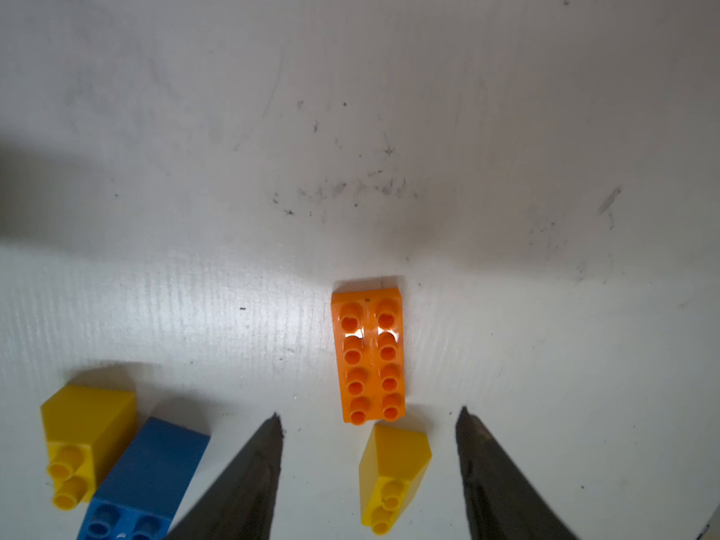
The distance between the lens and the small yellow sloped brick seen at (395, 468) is 15.4 cm.
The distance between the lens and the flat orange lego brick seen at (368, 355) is 14.4 cm.
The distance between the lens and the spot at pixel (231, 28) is 11.1 cm.
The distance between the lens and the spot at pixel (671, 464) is 20.4 cm.
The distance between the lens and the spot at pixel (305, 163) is 12.8 cm.
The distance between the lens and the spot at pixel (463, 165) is 13.3 cm.
